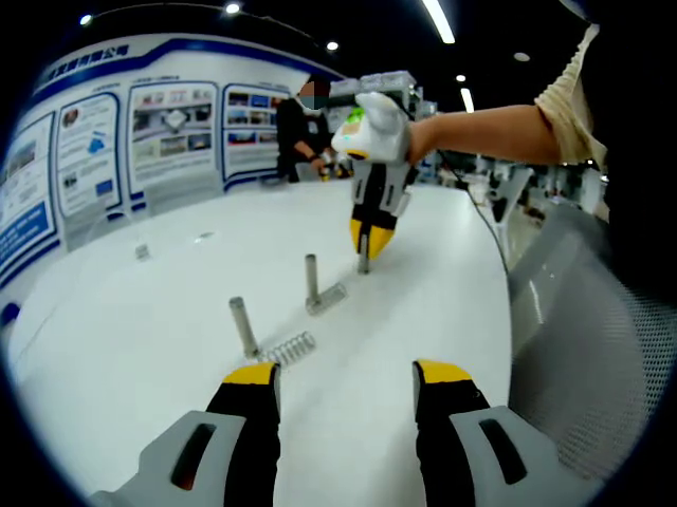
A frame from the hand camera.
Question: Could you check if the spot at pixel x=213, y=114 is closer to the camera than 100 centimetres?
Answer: no

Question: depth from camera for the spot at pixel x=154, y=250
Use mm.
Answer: Estimated at 381 millimetres.

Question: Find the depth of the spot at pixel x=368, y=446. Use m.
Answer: 0.108 metres.

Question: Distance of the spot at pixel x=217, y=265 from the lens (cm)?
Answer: 33.0 centimetres from the camera.

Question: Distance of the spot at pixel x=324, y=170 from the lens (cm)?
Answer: The depth is 135.3 centimetres.

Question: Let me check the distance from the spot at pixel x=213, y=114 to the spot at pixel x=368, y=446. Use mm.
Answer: Straight line: 2503 millimetres.

